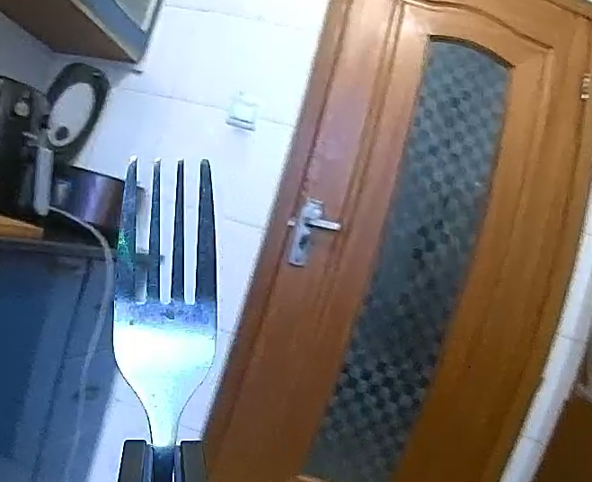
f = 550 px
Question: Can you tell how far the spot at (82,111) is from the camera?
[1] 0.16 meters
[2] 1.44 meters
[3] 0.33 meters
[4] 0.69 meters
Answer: [2]

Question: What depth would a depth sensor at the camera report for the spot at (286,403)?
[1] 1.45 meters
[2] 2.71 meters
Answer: [1]

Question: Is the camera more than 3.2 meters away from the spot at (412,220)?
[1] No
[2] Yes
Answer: [1]

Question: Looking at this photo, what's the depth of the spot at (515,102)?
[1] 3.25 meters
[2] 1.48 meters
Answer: [2]

